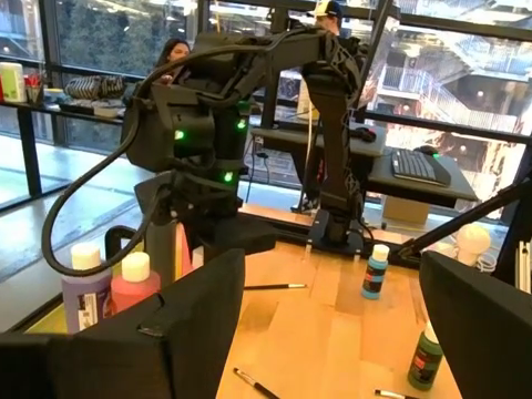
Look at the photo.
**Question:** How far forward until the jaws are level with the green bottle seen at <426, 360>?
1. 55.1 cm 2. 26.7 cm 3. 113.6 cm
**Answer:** 2.

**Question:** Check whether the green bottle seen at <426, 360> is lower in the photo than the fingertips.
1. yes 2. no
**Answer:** 1.

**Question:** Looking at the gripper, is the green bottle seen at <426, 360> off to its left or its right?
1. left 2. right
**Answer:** 2.

